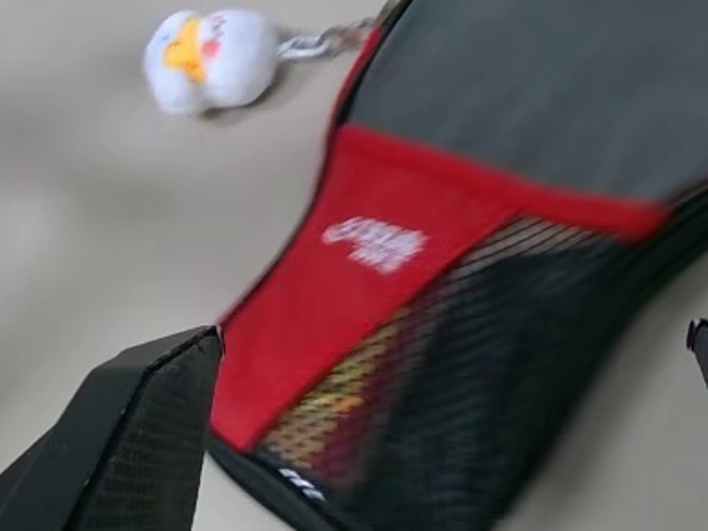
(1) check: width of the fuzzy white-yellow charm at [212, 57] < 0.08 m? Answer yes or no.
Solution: Yes.
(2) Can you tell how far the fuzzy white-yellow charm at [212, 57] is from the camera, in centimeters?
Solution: 32 cm.
